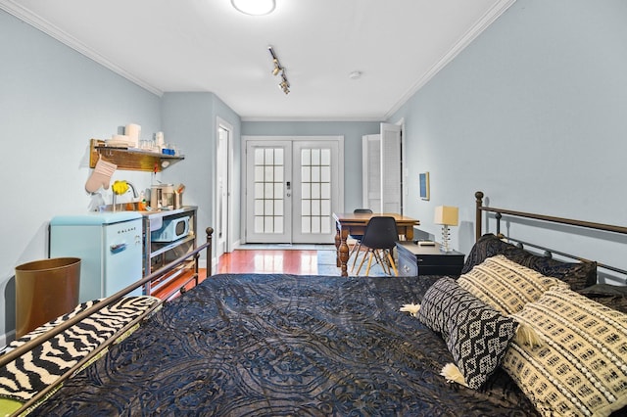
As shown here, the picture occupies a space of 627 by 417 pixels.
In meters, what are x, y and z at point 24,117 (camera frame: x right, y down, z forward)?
(-2.27, -0.71, 2.52)

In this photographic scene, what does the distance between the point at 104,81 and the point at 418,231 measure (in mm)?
4149

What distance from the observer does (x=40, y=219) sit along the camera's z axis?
2688 millimetres

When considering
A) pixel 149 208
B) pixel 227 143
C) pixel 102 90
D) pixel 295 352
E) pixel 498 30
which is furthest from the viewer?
pixel 227 143

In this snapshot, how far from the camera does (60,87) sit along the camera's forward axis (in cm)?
287

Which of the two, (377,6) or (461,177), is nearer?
(377,6)

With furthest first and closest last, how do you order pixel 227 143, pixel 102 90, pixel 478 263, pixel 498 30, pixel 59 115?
pixel 227 143 > pixel 102 90 > pixel 59 115 > pixel 498 30 > pixel 478 263

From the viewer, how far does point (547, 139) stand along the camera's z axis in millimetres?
1853

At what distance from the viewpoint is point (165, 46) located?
3084mm

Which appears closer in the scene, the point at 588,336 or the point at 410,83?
the point at 588,336

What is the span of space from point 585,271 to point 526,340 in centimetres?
64

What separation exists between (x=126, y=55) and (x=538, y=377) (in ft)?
13.4

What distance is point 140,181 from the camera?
4.18 meters

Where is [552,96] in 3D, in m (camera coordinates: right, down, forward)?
(1.34, -0.63, 1.81)

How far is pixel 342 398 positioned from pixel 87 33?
3540mm

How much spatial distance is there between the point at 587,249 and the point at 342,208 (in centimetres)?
480

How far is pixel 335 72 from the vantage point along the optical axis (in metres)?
3.79

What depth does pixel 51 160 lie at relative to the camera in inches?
110

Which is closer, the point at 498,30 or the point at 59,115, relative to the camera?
the point at 498,30

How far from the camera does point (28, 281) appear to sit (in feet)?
7.56

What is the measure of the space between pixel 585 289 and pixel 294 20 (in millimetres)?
2560

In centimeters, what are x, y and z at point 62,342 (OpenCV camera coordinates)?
(-133, 71, 170)

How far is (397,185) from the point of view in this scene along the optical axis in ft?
17.0
